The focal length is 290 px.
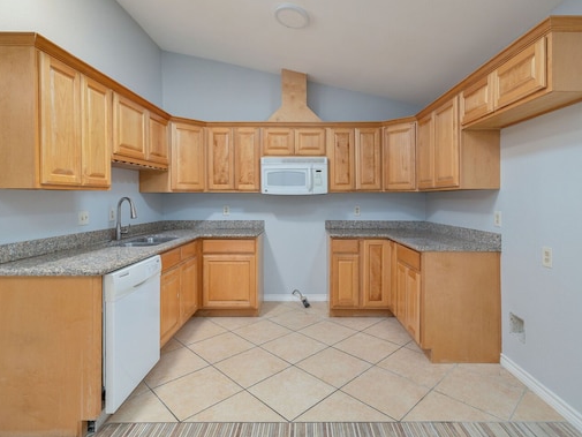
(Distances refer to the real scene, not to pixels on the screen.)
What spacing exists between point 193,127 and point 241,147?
1.84ft

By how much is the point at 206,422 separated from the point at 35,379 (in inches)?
36.0

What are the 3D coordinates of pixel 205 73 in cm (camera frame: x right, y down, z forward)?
(-104, -181, 361)

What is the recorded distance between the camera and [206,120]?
11.8 feet

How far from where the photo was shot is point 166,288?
2.38 meters

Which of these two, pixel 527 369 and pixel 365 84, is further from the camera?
pixel 365 84

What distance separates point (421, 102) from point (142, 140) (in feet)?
9.94

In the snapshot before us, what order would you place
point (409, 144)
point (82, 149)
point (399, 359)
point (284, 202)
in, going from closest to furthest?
point (82, 149), point (399, 359), point (409, 144), point (284, 202)

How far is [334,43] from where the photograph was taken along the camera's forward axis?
101 inches

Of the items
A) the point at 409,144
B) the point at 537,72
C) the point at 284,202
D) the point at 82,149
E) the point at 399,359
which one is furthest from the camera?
the point at 284,202

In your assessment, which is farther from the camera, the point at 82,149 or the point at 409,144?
the point at 409,144

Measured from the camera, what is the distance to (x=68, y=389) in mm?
1619

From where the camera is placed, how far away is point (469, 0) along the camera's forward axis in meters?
1.67

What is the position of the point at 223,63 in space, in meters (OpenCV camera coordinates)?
(-0.83, -1.93, 3.60)

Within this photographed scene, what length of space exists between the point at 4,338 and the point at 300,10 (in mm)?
2795

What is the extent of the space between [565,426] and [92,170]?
3.23 meters

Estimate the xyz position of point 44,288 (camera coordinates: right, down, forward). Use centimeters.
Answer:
(-128, 36, 161)

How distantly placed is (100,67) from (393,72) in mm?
2665

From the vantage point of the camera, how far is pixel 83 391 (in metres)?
1.62

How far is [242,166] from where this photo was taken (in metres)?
3.33

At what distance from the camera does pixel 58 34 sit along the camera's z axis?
2106mm

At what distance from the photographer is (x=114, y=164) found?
2617 millimetres
